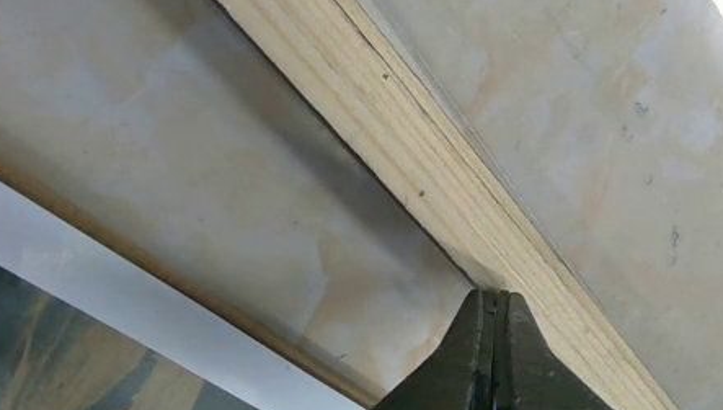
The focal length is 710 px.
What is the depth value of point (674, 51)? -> Around 6.4 in.
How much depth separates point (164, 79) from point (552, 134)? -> Roughly 0.9 in farther from the camera.
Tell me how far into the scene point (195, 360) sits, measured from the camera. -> Roughly 5.8 in.
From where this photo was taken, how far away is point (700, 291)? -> It's roughly 7.3 in from the lens.
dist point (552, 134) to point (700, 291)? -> Best guess: 2.8 in.
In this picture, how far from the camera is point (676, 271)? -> Looks like 7.2 in.
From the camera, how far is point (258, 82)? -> Estimated at 5.6 in.
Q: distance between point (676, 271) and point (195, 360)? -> About 4.9 in, straight-line.
